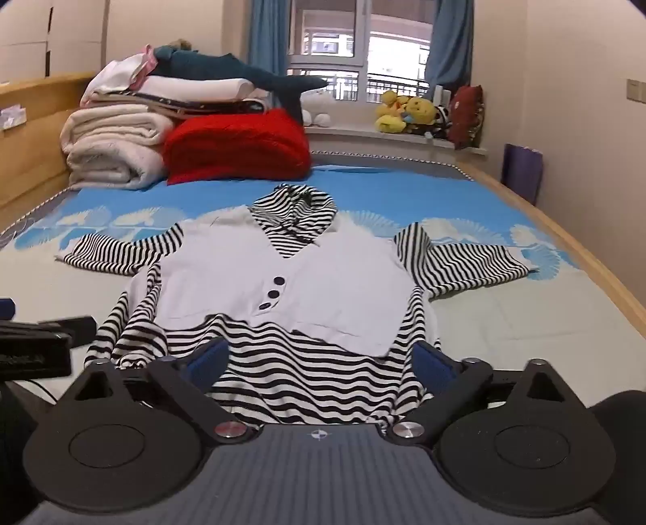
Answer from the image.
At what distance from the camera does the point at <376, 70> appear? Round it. 1.97 m.
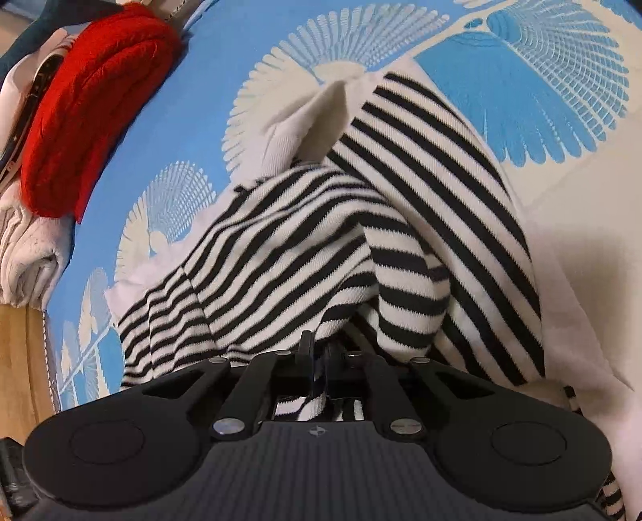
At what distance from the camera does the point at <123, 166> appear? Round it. 0.51 m.
